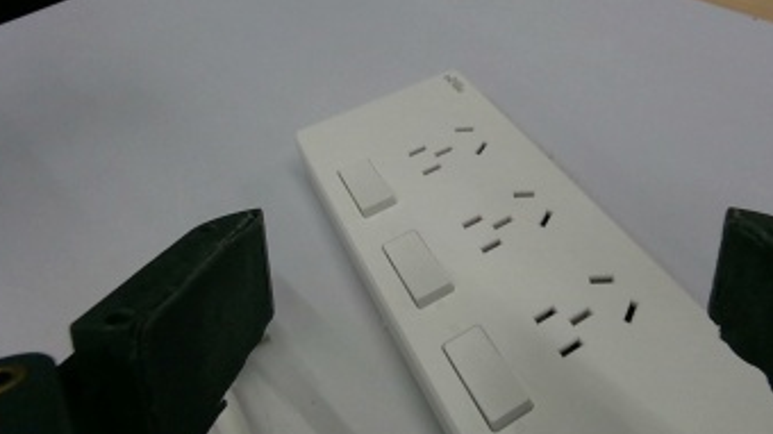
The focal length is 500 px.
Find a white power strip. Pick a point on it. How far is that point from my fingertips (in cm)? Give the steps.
Where the fingertips would meet: pixel (486, 223), depth ≈ 11.2 cm
White power strip: pixel (576, 369), depth ≈ 14.3 cm
Forward = object depth - fingertip depth = 14.3 - 11.2 = 3.1 cm
Right of the fingertips ≈ 2.9 cm
Down from the fingertips ≈ 4.4 cm
Total distance = √(forward² + right² + down²) = √(3.1² + 2.9² + 4.4²) = 6.1 cm
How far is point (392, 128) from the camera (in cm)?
21.7
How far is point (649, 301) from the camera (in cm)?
15.6
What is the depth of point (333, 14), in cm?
33.3
